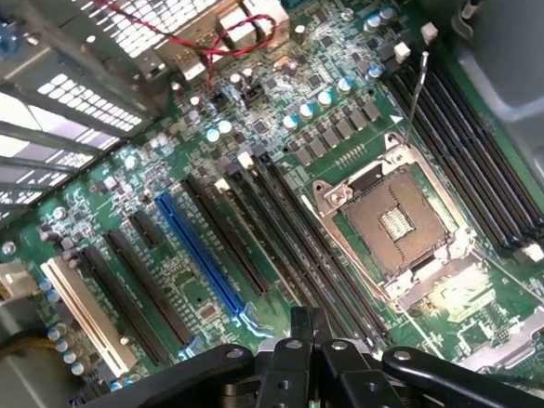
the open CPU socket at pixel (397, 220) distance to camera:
9.3 in.
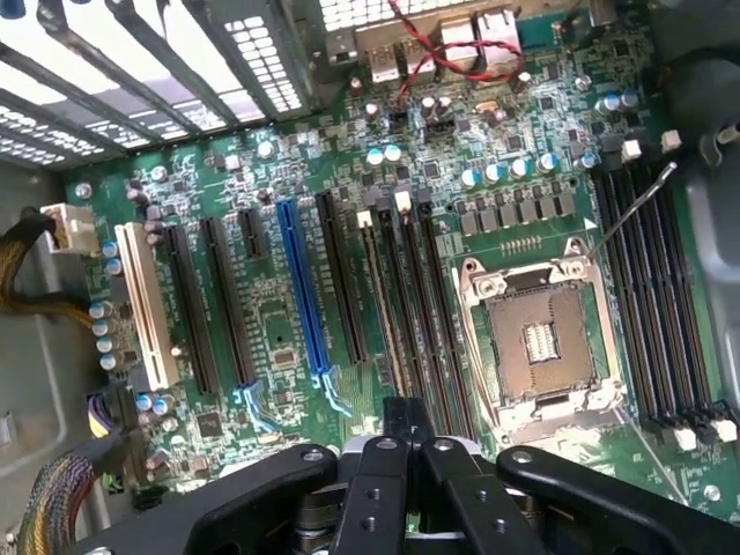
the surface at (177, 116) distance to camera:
8.3 in.
